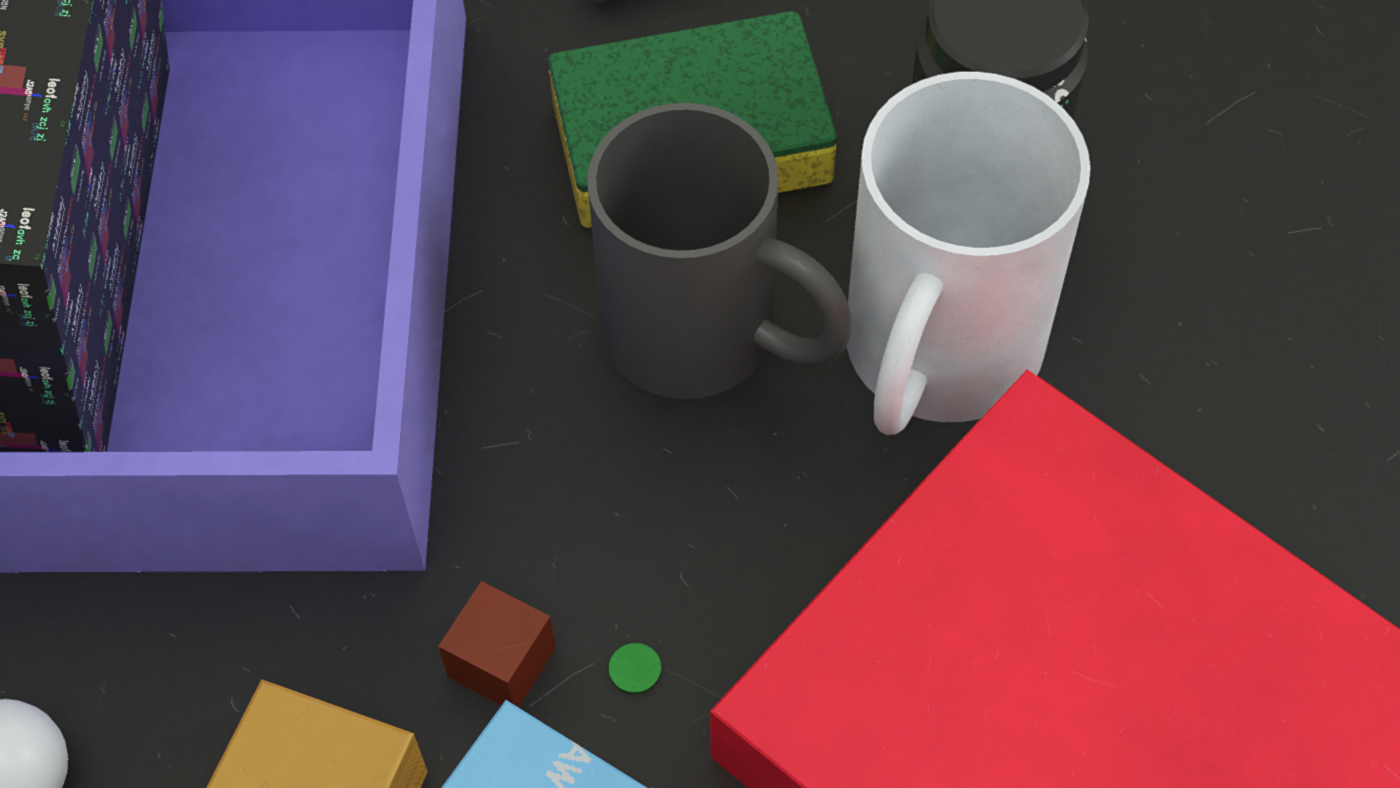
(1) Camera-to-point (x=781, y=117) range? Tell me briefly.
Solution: 0.816 metres.
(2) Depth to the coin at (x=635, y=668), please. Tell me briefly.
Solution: Depth: 0.730 metres.
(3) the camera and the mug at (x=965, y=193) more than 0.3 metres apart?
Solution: Yes.
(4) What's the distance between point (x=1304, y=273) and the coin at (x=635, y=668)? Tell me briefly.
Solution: It's about 0.310 metres.
